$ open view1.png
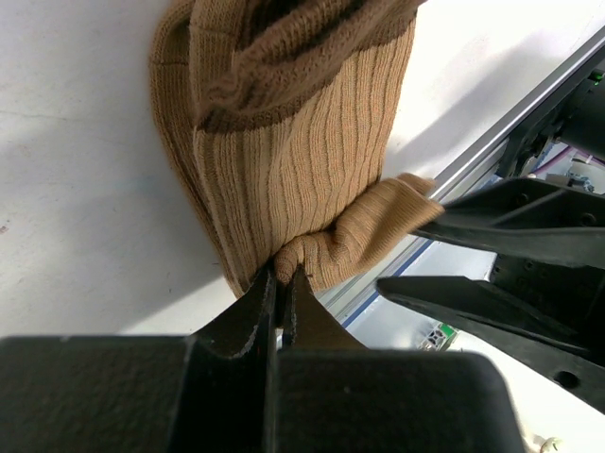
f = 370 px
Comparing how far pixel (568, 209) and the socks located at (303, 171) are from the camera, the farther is pixel (568, 209).
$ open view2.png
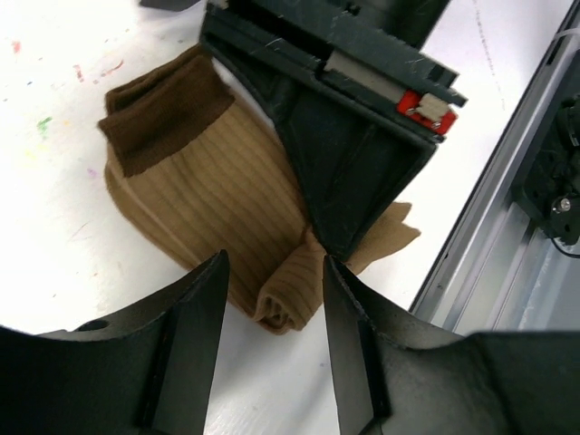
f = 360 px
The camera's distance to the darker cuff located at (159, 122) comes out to 164 mm.
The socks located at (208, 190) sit 173 mm from the camera.
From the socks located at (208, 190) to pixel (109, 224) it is 49 mm.
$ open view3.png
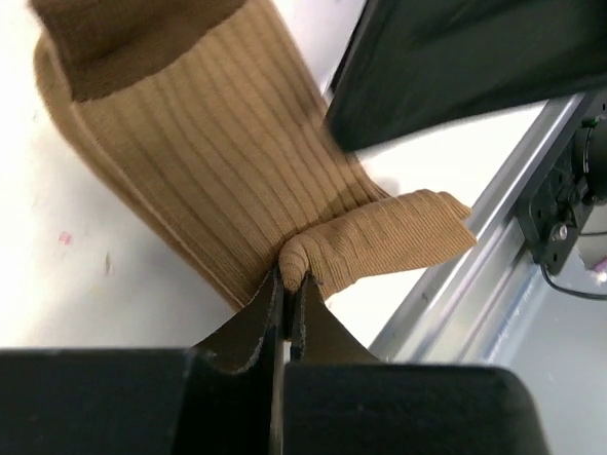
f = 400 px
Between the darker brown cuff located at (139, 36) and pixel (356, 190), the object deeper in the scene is pixel (356, 190).
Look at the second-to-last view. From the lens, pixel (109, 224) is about 166 mm away.
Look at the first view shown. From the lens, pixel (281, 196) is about 125 mm away.
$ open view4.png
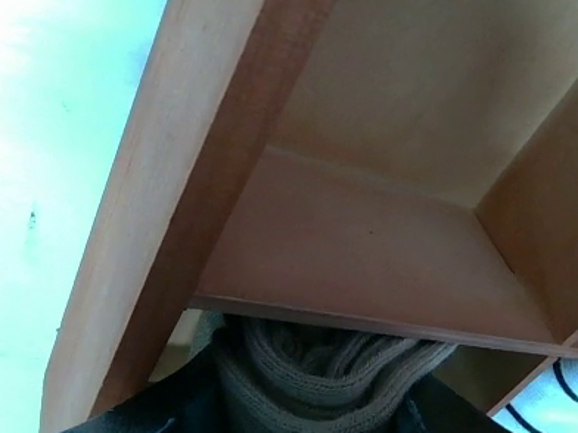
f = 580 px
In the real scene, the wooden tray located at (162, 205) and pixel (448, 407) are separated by 53 mm, point to point.
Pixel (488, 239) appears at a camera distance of 136 mm.
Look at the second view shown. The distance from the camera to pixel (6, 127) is 157 mm.
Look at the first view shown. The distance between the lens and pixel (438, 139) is 214 mm.
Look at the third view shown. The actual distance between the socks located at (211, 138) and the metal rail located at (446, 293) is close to 159 mm.
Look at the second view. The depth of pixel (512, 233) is 263 mm.
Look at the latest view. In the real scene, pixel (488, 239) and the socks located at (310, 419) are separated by 66 mm, point to point.
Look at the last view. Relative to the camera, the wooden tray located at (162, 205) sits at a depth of 73 mm.
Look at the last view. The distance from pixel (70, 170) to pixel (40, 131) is 10 mm.
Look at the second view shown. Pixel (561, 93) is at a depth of 306 mm.
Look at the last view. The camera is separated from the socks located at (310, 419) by 96 mm.
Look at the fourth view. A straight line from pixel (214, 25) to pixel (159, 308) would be 36 mm long.
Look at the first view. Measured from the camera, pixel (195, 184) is 108 mm away.
